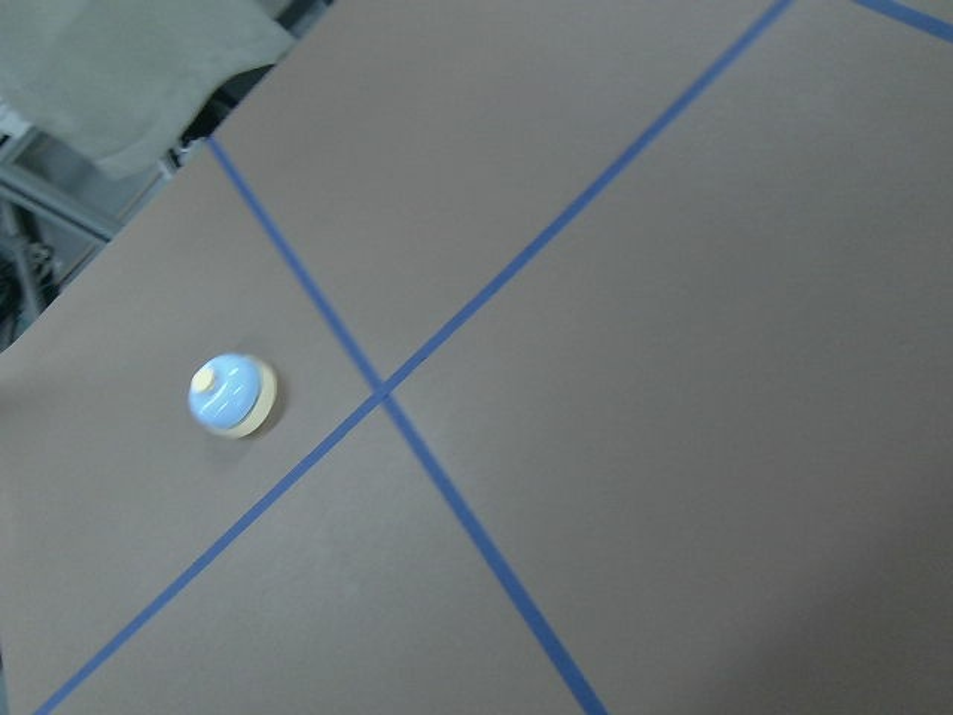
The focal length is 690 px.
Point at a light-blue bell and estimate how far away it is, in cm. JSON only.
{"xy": [233, 391], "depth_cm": 53.3}
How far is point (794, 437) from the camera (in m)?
0.36
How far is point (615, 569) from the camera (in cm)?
37.1
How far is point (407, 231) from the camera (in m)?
0.58
